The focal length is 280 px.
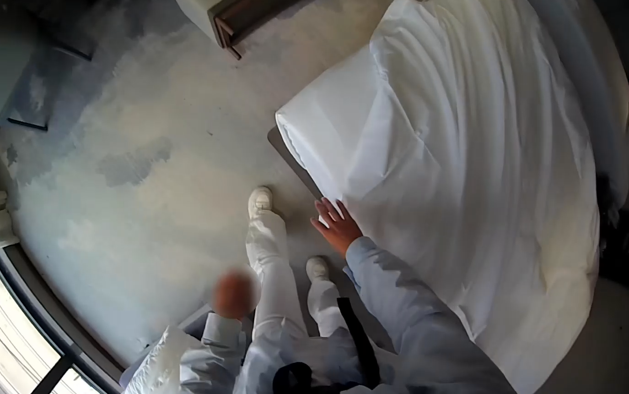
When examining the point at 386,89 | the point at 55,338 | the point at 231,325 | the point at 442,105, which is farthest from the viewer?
the point at 55,338

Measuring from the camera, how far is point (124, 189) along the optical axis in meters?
1.131

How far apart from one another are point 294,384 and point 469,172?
2.259 ft

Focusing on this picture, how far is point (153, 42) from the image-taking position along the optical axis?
1.031 metres

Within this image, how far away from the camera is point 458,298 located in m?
0.777

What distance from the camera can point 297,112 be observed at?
0.689m

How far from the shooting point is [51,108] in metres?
0.918

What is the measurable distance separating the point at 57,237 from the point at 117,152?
63.2 centimetres

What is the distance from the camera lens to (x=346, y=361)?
0.454 m

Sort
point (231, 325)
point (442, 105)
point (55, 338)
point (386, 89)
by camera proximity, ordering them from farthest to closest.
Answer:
point (55, 338), point (442, 105), point (386, 89), point (231, 325)

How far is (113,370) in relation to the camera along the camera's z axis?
1.072 m

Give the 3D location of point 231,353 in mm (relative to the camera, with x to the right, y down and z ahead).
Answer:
(-134, 266, 408)

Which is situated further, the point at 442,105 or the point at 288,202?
the point at 288,202

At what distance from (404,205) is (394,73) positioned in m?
0.343

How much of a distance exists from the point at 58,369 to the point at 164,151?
1462 millimetres

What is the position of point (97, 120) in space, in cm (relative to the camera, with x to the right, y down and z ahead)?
(-103.8, -40.2, 103.0)

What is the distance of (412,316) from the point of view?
346mm

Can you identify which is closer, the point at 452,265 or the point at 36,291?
the point at 452,265

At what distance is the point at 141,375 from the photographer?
2.119ft

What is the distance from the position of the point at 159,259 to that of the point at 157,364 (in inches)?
25.59

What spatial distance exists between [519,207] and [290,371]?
0.879 meters

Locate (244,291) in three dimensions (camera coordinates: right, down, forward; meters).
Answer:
(-0.352, 0.484, 1.346)

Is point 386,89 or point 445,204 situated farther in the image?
point 445,204
